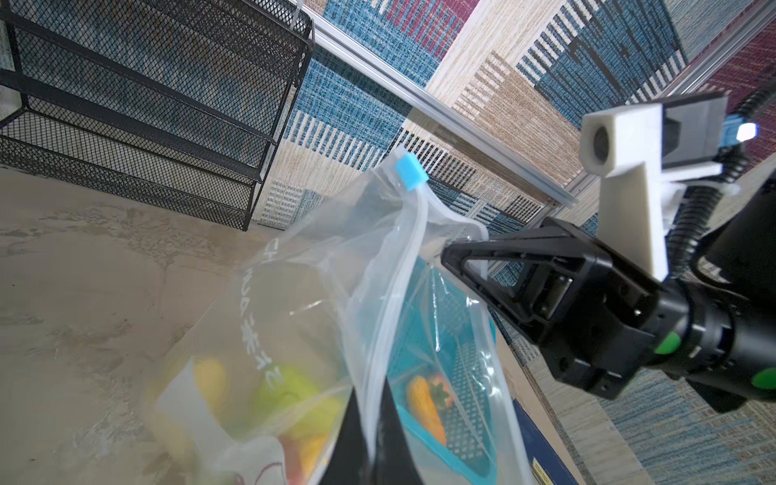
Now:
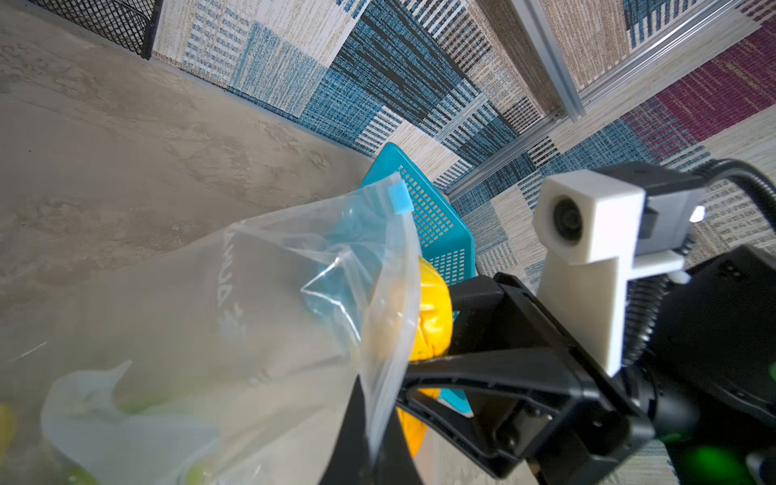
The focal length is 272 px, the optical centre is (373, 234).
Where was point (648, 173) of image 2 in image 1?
moved
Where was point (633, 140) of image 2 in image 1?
hidden
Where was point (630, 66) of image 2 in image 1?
hidden
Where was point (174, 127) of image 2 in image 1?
[254, 265]
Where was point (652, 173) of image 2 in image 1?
moved
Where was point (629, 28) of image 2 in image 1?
hidden
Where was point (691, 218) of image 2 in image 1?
moved
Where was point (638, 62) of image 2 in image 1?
hidden
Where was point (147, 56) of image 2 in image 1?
[245, 229]
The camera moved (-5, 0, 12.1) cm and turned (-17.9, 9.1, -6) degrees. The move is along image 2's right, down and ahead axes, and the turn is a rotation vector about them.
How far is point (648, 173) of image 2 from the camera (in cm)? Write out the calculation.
In image 1: it moved, so can't triangulate
Depth by eye: about 10.8 cm
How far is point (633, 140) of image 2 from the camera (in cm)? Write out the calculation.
In image 1: hidden, so can't triangulate
Depth by eye: about 60.4 cm
